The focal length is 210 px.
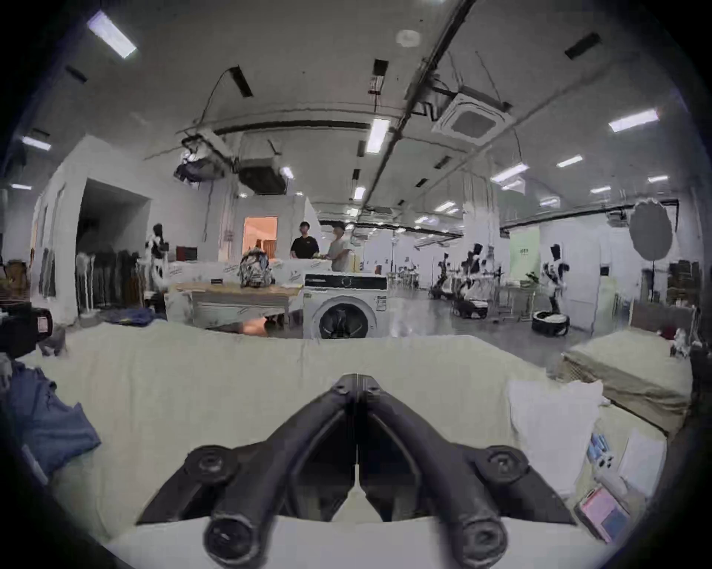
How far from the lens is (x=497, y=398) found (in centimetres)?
42.8

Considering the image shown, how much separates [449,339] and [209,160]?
245.83 inches

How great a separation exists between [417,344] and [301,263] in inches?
87.94

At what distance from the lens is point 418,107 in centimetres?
269.9

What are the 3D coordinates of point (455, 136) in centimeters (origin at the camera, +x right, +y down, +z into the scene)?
(169.1, -250.9, 272.9)

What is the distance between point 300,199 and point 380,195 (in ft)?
10.191

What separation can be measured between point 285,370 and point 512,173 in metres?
5.725

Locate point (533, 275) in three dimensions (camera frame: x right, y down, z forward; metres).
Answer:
(3.053, -0.167, 2.797)

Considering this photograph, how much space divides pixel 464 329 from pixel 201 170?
278.88 inches

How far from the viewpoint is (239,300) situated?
1.340 metres

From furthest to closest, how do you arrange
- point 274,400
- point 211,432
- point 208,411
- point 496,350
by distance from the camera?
point 496,350 > point 274,400 > point 208,411 > point 211,432

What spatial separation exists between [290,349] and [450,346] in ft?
2.190

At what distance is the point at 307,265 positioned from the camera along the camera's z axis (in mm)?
2851

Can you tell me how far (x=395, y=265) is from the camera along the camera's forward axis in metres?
7.319

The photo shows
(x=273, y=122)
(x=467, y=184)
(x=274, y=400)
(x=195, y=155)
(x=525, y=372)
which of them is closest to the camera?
(x=274, y=400)

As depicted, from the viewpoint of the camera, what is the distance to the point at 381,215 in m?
7.528

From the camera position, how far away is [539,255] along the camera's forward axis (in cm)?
334.1

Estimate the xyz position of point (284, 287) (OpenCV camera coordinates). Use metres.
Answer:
(-0.476, 0.019, 1.356)

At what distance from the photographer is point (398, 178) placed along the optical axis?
7.334 meters

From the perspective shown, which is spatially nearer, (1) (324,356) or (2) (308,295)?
(1) (324,356)

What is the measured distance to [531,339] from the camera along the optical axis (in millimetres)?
2458

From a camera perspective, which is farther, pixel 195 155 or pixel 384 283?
pixel 195 155

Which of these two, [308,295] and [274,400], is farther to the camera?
[308,295]
